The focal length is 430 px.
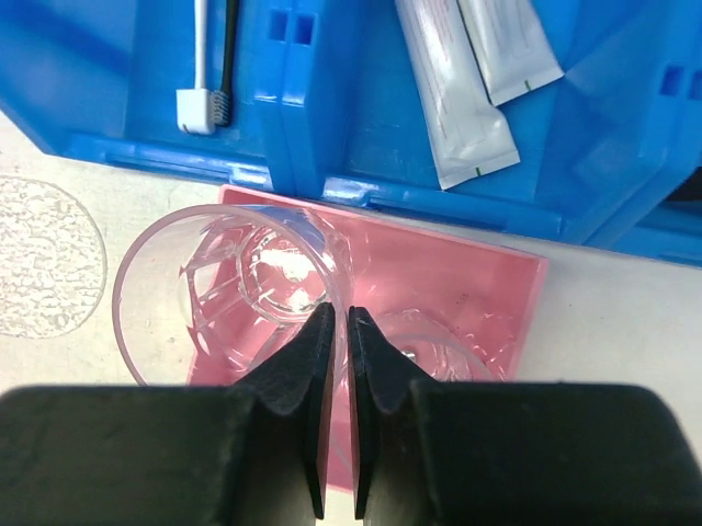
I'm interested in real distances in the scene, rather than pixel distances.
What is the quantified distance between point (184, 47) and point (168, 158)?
0.09 metres

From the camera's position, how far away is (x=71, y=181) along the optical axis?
30.4 centimetres

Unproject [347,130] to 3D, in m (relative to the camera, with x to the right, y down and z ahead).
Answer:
(-0.001, -0.082, 0.271)

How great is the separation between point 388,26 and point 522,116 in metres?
0.10

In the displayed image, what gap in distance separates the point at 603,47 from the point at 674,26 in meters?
0.06

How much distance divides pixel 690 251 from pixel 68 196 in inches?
15.14

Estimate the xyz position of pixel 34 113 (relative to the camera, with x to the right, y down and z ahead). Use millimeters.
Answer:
(-164, -78, 223)

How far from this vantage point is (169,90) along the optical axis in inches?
11.21

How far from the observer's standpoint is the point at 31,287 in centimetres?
31.7

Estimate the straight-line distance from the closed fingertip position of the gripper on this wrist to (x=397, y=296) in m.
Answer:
0.14

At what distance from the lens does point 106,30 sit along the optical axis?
0.852ft

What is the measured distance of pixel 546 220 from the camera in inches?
8.66

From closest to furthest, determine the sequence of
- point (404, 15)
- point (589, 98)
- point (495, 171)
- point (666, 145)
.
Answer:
point (666, 145) → point (589, 98) → point (404, 15) → point (495, 171)

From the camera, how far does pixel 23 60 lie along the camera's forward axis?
0.694 ft

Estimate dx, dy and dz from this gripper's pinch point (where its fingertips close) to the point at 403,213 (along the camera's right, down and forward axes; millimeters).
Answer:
(32, -44, 80)

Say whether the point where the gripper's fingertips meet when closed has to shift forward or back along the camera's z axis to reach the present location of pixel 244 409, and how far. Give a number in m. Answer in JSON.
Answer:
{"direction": "back", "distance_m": 0.113}

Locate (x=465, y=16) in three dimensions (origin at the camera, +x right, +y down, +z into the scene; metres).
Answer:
(0.066, -0.139, 0.243)

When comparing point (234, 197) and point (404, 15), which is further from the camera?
point (404, 15)

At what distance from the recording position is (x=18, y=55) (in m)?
0.21

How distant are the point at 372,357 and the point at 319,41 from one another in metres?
0.14

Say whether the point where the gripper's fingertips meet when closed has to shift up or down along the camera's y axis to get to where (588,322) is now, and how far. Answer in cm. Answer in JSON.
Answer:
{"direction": "down", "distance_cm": 2.1}

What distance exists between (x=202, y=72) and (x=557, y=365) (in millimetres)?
299

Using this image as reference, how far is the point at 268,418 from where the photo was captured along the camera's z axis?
4.1cm

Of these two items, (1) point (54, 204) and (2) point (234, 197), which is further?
(1) point (54, 204)

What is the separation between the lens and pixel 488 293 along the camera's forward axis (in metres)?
0.28

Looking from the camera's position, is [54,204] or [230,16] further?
[54,204]

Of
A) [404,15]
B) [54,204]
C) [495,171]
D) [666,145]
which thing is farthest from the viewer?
[54,204]
